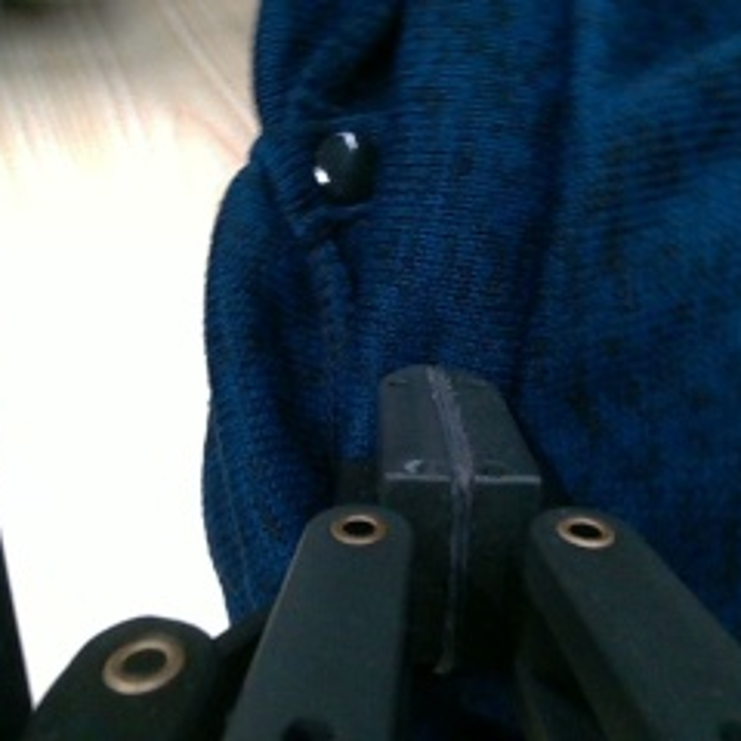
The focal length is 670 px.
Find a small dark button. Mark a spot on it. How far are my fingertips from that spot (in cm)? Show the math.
Where the fingertips would meet: at (416, 409), depth ≈ 11.2 cm
Small dark button: at (341, 165), depth ≈ 14.5 cm
Ahead = object depth - fingertip depth = 14.5 - 11.2 = 3.3 cm
Right of the fingertips ≈ -1.4 cm
Down from the fingertips ≈ -5.1 cm
Total distance = √(ahead² + right² + down²) = √(3.3² + (-1.4)² + (-5.1)²) = 6.2 cm
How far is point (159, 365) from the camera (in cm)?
14.6
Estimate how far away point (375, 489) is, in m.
0.087
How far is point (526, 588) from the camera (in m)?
0.072
